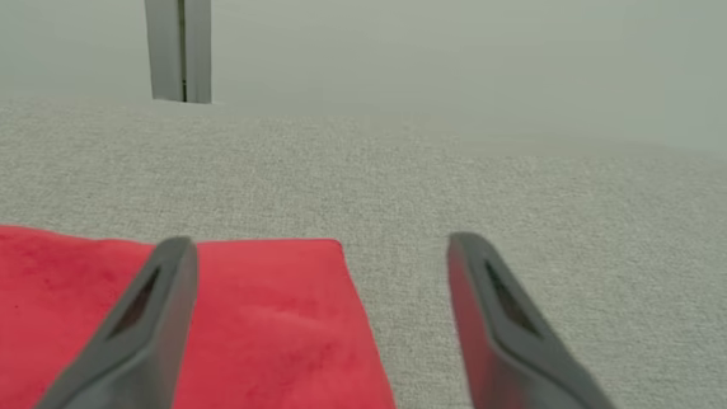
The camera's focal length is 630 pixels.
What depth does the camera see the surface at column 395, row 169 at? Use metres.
0.402 m
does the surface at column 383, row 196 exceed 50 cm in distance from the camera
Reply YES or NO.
NO
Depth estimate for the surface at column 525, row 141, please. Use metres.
0.481 m
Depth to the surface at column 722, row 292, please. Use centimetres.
34.3 cm
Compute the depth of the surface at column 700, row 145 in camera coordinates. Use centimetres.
82.7 cm
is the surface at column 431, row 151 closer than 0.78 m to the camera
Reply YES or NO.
YES
